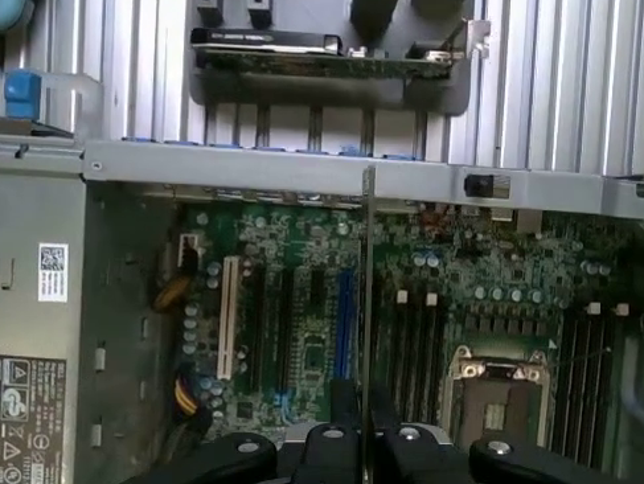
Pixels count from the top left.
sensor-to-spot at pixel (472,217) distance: 37.4 cm
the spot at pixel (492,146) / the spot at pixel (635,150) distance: 11.1 cm
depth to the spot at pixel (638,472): 36.0 cm
